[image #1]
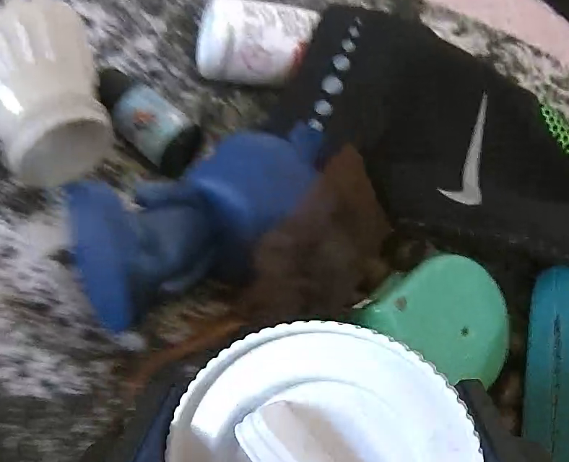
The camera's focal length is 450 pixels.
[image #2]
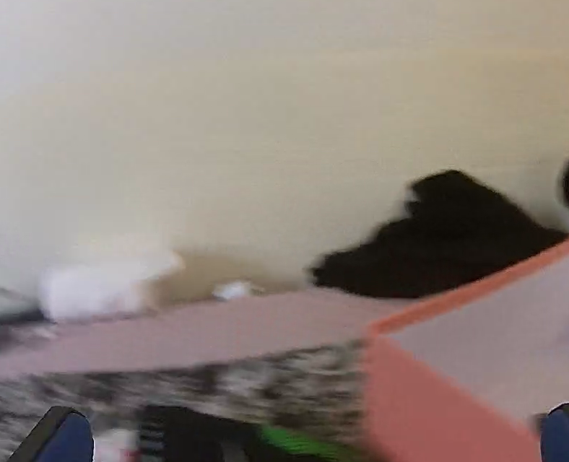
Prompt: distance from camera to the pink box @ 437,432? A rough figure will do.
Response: 12 inches

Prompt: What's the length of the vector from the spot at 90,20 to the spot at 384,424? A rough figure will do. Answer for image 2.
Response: 26 inches

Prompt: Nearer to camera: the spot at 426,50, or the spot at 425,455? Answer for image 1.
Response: The spot at 425,455

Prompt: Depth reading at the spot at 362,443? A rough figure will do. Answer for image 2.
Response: 16 inches

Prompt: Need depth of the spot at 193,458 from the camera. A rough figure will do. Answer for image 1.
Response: 4 inches

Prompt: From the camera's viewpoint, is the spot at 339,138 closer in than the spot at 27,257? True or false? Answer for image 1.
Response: False

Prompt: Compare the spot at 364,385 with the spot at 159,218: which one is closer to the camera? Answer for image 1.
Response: The spot at 364,385

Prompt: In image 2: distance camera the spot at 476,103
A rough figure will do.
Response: 28 inches

